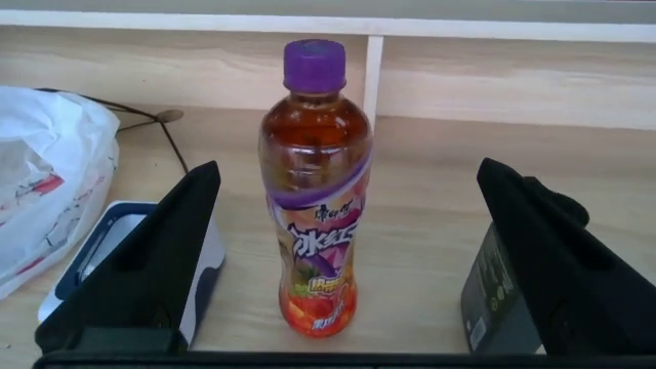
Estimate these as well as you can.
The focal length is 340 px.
Assess: is the bottle too wide for a finger spread of 3.5 cm? Write 1 for yes and 0 for no.
=> 1
Going by the photo, to move the bag at 57,127 to where the bottle is, would you go right or left?
=> right
The bag at 57,127 is fixed. To meet it, should the bottle go farther from the camera or closer to the camera? Reply with one of those two words.
=> farther
